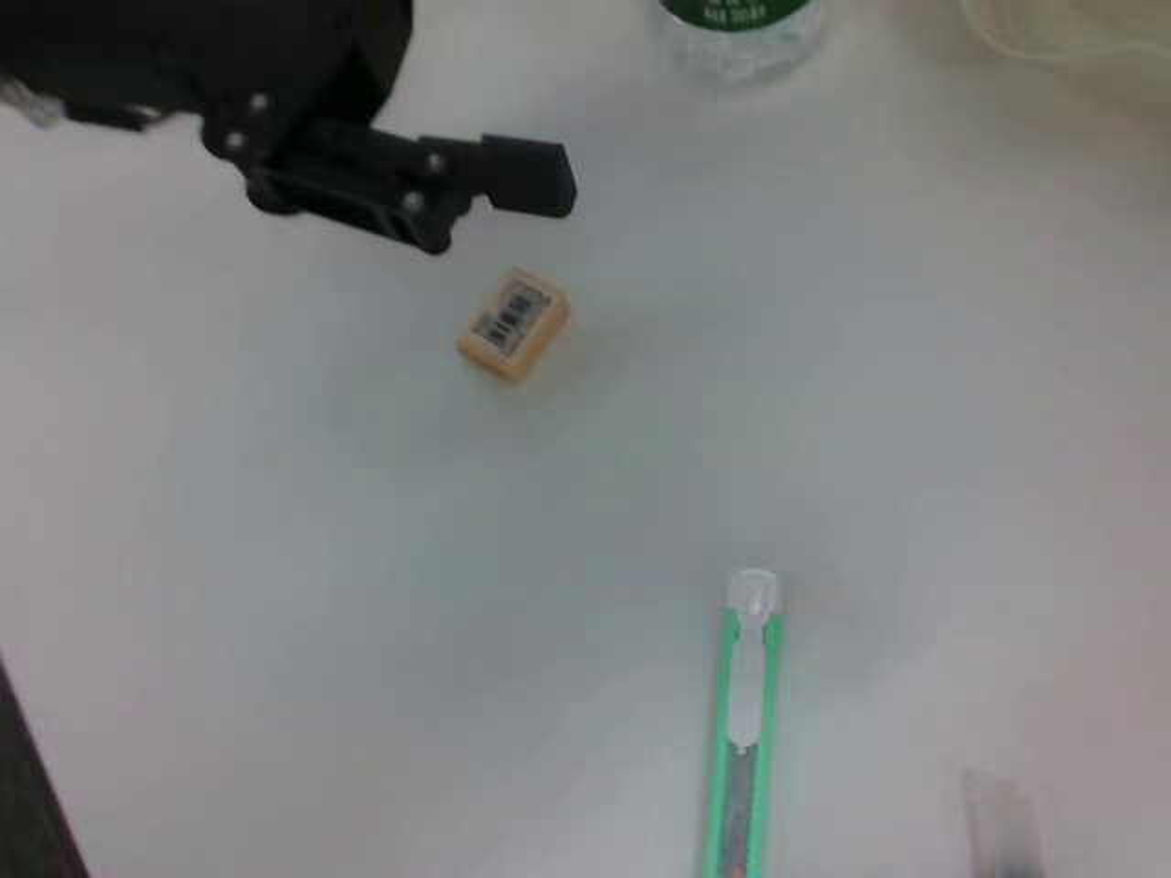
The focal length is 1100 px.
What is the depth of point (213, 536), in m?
0.35
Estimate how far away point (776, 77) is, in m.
0.38
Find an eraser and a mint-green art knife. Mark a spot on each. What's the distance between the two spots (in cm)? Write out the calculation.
Eraser: at (509, 328), depth ≈ 34.2 cm
Mint-green art knife: at (740, 732), depth ≈ 28.8 cm
Difference in the image plane ≈ 12.8 cm
Depth difference = 34.2 − 28.8 = 5.4 cm
Total distance = √(difference in the image plane² + depth difference²) = √(12.8² + 5.4²) = 13.9 cm
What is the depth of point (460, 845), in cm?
30.1
